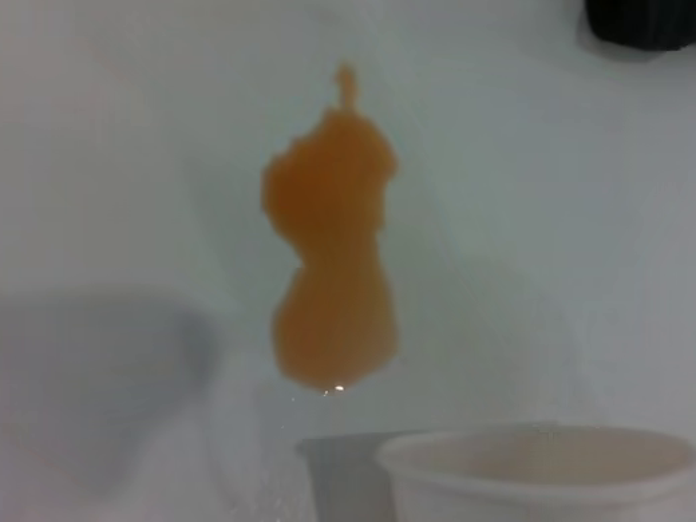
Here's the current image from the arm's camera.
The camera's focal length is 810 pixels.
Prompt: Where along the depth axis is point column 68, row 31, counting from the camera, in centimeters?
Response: ~21.8cm

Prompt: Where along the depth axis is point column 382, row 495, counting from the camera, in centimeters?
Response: ~21.1cm

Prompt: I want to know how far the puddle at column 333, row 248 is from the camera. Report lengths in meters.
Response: ~0.222m

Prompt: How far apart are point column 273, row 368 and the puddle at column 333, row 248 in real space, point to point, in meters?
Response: ~0.037m

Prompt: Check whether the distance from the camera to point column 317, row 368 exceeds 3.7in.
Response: Yes

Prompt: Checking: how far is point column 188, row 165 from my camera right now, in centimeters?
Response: ~21.8cm

